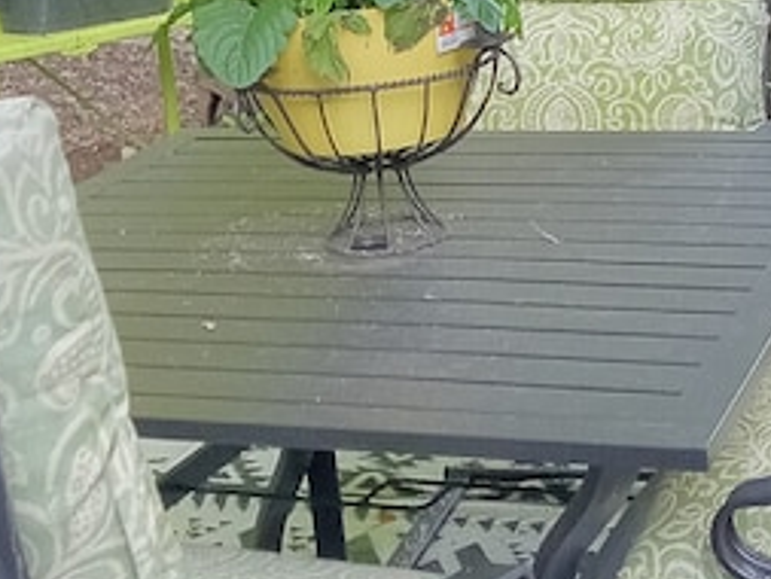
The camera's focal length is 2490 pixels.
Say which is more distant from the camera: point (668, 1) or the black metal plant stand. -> Looks like point (668, 1).
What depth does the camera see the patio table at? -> Estimated at 2.54 metres.
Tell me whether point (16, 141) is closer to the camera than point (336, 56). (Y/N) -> Y.
